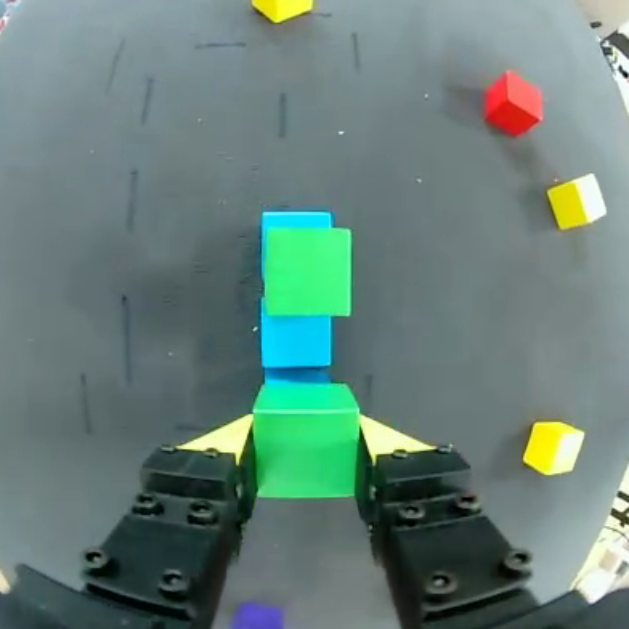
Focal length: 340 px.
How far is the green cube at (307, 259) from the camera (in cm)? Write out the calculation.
Real size ≈ 3.0 cm
Edges: (307, 228), (307, 315)
Size in pixels = 315 - 228 = 87 px
Distance from the camera = focal length * real size / size in pixels = 340 * 3.0 / 87 = 11.7 cm
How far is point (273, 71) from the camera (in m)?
0.174
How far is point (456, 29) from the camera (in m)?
0.187
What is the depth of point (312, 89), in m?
0.176
